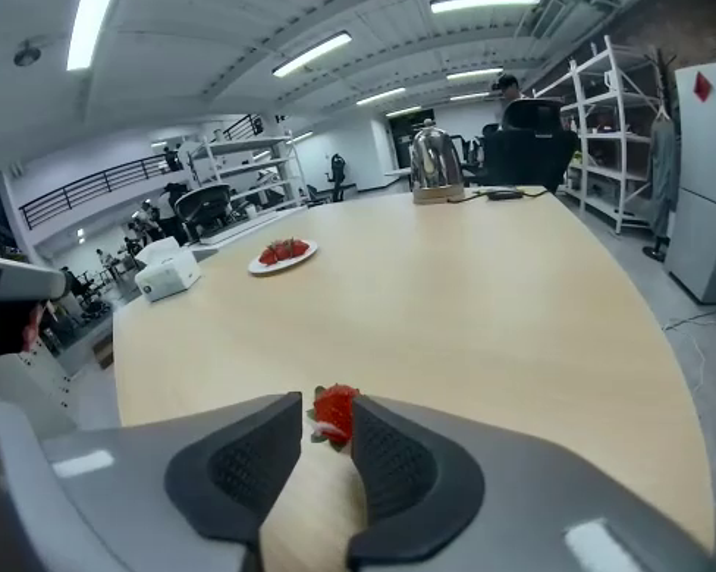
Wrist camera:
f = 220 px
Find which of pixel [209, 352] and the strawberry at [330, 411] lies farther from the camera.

My answer is pixel [209, 352].

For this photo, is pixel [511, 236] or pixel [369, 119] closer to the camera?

Pixel [511, 236], I think.

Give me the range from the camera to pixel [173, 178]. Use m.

Maybe 5.22 meters.

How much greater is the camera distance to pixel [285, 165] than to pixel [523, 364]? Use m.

It's 3.84 meters deeper.

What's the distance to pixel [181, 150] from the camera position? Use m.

Somewhere near 4.48 meters.

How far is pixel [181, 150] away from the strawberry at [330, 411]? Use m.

Roughly 7.63 meters.

